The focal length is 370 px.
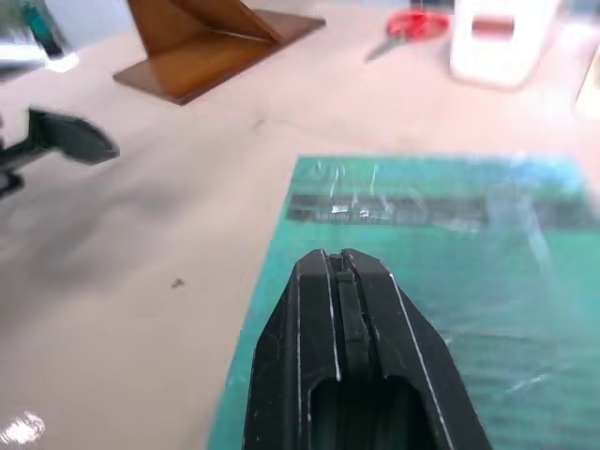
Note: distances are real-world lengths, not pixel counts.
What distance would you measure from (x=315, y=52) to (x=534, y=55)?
9.97 inches

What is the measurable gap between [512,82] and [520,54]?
0.027m

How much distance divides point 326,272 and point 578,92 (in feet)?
1.427

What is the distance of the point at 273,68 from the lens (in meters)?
0.463

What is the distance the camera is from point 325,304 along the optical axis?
0.068 m

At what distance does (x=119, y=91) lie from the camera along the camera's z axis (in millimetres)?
461

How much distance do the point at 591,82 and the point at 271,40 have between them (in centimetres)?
38.0

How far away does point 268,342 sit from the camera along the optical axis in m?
0.064

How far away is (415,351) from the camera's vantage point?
0.197 feet

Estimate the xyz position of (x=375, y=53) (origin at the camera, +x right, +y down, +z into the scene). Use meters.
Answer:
(0.104, -0.220, 0.471)

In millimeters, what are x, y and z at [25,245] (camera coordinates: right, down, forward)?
(-207, 15, 283)

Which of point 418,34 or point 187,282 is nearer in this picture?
point 187,282

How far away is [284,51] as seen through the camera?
49.8cm

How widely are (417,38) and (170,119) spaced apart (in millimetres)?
339

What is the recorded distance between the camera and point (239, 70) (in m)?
0.464

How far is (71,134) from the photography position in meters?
0.240

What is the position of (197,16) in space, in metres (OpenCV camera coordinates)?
(-0.145, -0.314, 0.551)

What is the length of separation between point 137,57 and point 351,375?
0.585 m

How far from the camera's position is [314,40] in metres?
0.515
